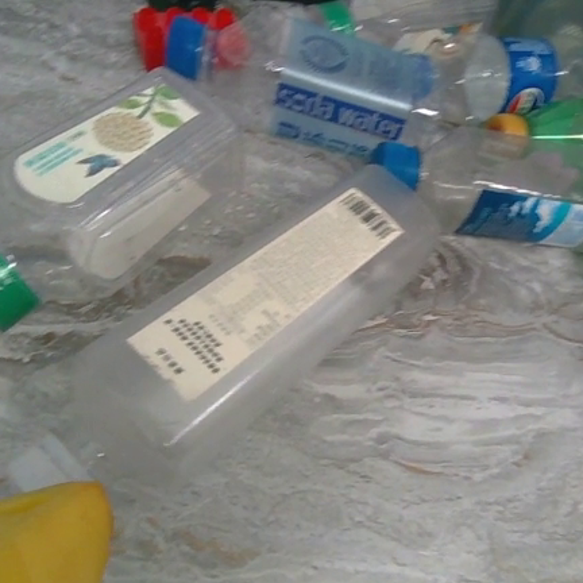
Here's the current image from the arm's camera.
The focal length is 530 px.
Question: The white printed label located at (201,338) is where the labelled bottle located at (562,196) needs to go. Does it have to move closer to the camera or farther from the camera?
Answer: closer

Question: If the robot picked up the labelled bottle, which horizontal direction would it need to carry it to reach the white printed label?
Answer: left

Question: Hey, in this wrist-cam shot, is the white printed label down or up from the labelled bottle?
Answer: down

